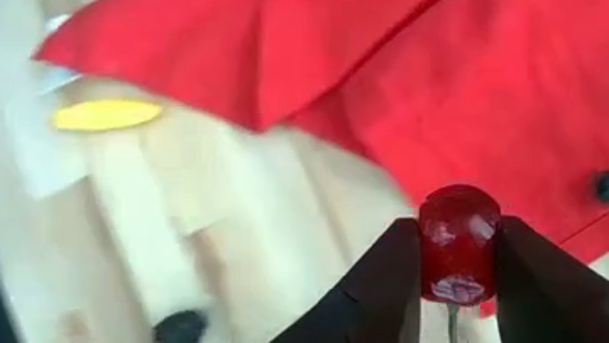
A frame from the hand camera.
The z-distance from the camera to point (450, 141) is 247 millimetres.
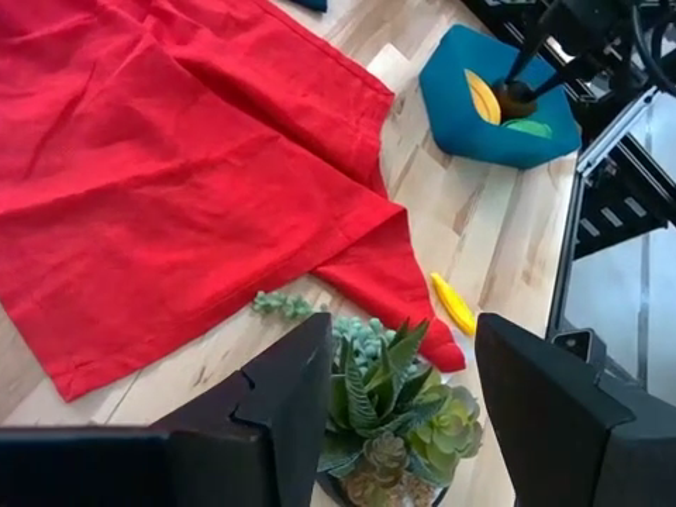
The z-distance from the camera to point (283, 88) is 400 millimetres.
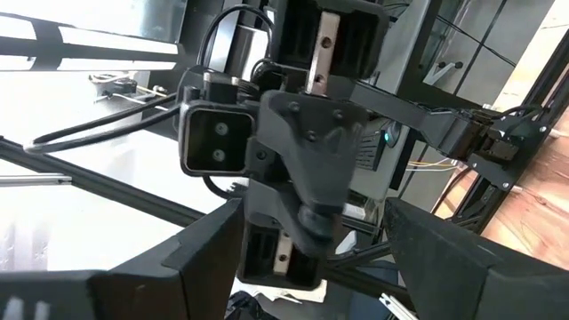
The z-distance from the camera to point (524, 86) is 570 millimetres.
